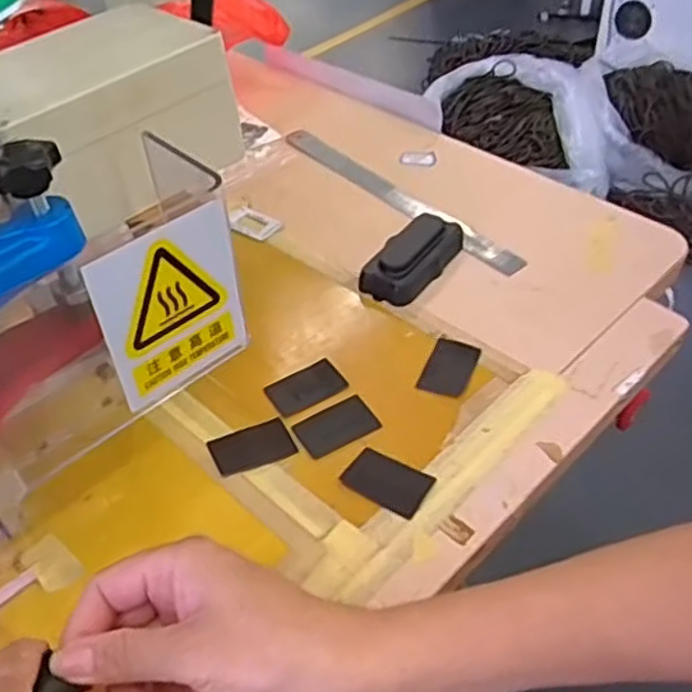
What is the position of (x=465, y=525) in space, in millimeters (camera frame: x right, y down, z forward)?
(75, 113, 465)

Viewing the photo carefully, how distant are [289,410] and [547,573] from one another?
0.24 metres

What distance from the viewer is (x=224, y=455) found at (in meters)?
0.51

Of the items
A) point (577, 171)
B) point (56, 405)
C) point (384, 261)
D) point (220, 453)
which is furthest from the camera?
point (577, 171)

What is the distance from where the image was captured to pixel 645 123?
2.09 m

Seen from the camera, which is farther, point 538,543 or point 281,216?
point 538,543

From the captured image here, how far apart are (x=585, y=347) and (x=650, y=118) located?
1.80 m

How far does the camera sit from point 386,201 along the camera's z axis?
0.73 m

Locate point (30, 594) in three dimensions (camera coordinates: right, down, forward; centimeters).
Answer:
(-18.5, 14.6, 43.4)

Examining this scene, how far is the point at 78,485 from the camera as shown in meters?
0.49

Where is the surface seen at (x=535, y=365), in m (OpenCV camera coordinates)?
(0.145, 0.015, 0.564)

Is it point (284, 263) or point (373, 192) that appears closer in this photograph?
point (284, 263)

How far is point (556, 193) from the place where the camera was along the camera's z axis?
698 millimetres

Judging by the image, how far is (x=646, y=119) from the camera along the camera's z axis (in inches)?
82.70

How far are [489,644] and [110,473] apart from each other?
27.6cm

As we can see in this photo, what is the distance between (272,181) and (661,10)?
6.360 ft

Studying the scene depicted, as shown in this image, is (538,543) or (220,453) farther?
(538,543)

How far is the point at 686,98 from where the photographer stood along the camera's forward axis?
214.0 centimetres

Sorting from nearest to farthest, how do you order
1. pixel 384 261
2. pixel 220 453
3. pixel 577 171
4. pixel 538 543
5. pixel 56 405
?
pixel 56 405
pixel 220 453
pixel 384 261
pixel 538 543
pixel 577 171

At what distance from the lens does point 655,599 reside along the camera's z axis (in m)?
0.35

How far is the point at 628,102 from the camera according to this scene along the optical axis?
206.4 cm

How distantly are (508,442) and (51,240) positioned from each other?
1.043 ft

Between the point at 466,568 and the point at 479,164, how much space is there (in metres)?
0.43
